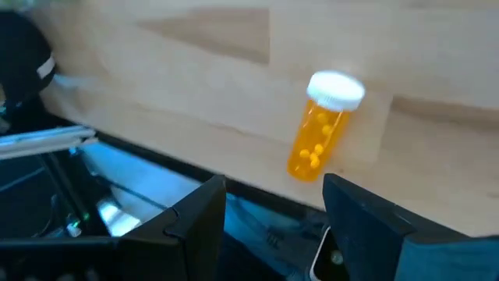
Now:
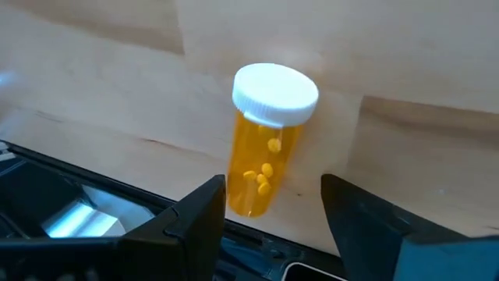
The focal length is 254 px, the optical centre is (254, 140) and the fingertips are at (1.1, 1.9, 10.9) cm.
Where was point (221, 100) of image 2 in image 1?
[291, 99]
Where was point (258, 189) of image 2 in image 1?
[310, 164]
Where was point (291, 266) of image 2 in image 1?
[330, 229]
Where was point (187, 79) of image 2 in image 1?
[268, 82]
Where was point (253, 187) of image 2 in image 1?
[307, 162]
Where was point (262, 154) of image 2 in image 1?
[316, 137]
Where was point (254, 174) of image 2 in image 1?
[308, 153]
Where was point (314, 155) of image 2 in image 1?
[355, 139]
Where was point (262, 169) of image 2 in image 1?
[315, 148]
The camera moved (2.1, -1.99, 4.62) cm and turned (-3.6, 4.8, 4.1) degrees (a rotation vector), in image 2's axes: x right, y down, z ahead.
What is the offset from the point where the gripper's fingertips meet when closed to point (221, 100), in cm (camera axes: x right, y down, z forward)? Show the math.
In image 1: (291, 99)
Lens distortion: small
Corrected for the turn = (291, 99) rotated by (3.6, -4.8, -4.1) degrees = (266, 81)
Parallax in x = 266 - 221 = 45 px
Pixels from centre = 266 - 254 = 12 px
Depth = (focal length * move right - pixels from centre * move ahead) / parallax = (254 * 2.1 - 12 * 4.62) / 45 = (533.4 - 55.44) / 45 = 477.96 / 45 = 10.6 cm
Right of the camera = (x - centre x) * depth / focal length = (221 - 254) * 10.6 / 254 = -1.4 cm
Down from the camera = (y - centre y) * depth / focal length = (100 - 140) * 10.6 / 254 = -1.7 cm
Offset = (right, down, depth) - fingertips = (-1.4, -1.7, 10.6) - (1.1, 1.9, 10.9) = (-2.5, -3.6, -0.3) cm
Is that point where the fingertips would close? no
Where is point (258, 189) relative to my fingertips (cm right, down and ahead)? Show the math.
In image 1: (310, 164)
Lens distortion: small
Corrected for the turn = (310, 164) rotated by (3.6, -4.8, -4.1) degrees = (289, 145)
Parallax in y = 145 - 189 = -44 px
Pixels from centre = 145 - 140 = 5 px
Depth = (focal length * move down - pixels from centre * move ahead) / parallax = (254 * (-1.99) - 5 * 4.62) / (-44) = (-505.46 - 23.1) / (-44) = -528.56 / (-44) = 12.0 cm
Right of the camera = (x - centre x) * depth / focal length = (258 - 254) * 12.0 / 254 = 0.2 cm
Down from the camera = (y - centre y) * depth / focal length = (189 - 140) * 12.0 / 254 = 2.3 cm
Offset = (right, down, depth) - fingertips = (0.2, 2.3, 12.0) - (1.1, 1.9, 10.9) = (-0.9, 0.4, 1.1) cm
Is that point where the fingertips would close? maybe
